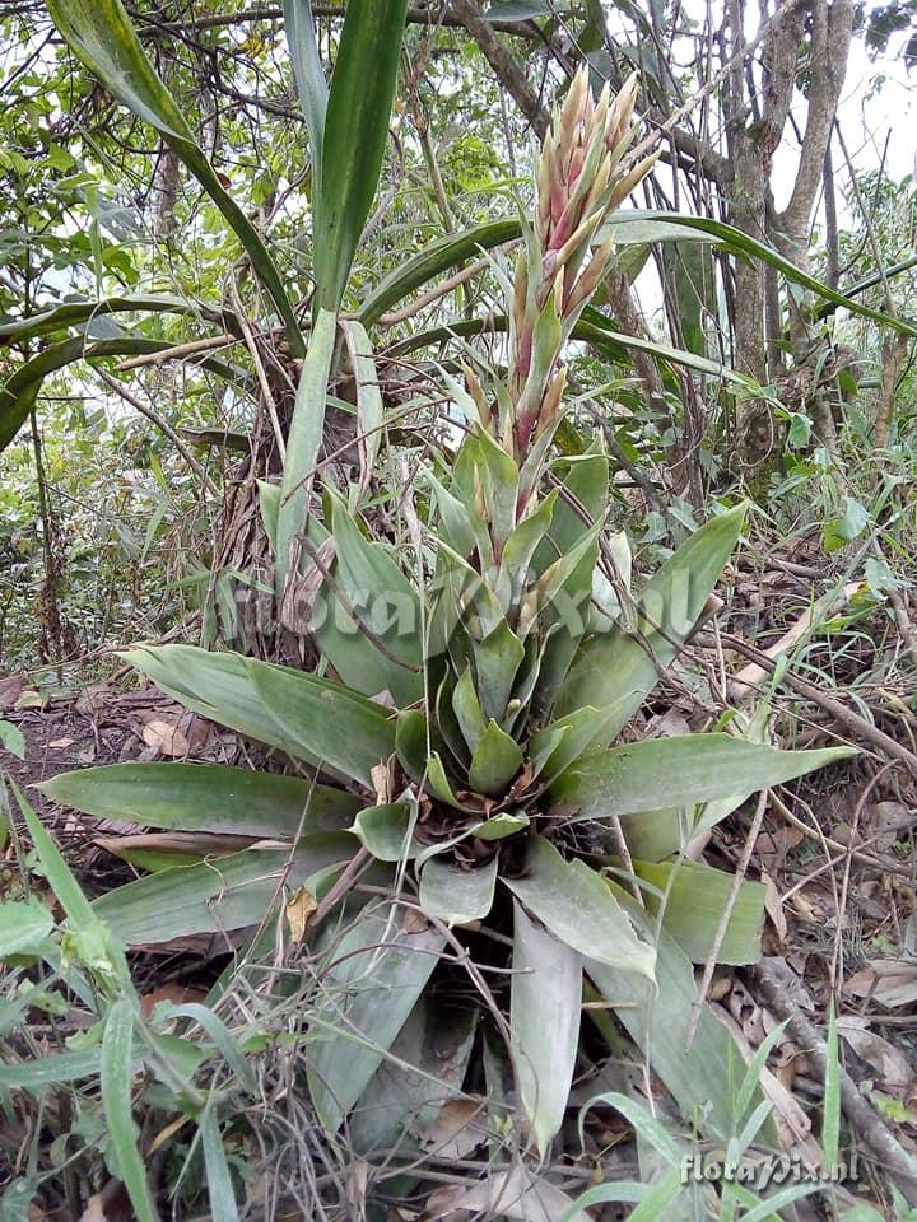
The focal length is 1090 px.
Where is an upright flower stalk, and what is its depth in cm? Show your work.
Position in the image: (566, 252)
Opposite edges: (524, 489), (604, 88)
Size in pixels = √((604 - 524)² + (489 - 88)²) = 409 px
Physical size ≈ 29.2 cm
Distance = focal length × physical size / size in pixels = 1090 × 29.2 / 409 = 77.8 cm
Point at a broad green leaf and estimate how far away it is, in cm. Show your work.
Position in the image: (624, 236)
Opposite edges: (364, 301), (907, 262)
Size in pixels = √((907 - 364)² + (301 - 262)²) = 544 px
Physical size ≈ 57.6 cm
Distance = focal length × physical size / size in pixels = 1090 × 57.6 / 544 = 115.4 cm
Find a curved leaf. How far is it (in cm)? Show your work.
Position in the image: (203, 800)
Opposite edges: (37, 787), (358, 810)
Size in pixels = √((358 - 37)² + (810 - 787)²) = 322 px
Physical size ≈ 26.0 cm
Distance = focal length × physical size / size in pixels = 1090 × 26.0 / 322 = 88.0 cm
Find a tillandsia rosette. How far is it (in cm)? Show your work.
Position in the image: (480, 737)
Opposite edges: (404, 1134), (580, 73)
Size in pixels = √((580 - 404)² + (1134 - 73)²) = 1075 px
Physical size ≈ 82.4 cm
Distance = focal length × physical size / size in pixels = 1090 × 82.4 / 1075 = 83.5 cm
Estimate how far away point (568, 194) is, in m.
0.770
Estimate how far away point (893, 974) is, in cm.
88.8
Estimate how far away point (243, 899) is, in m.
0.842
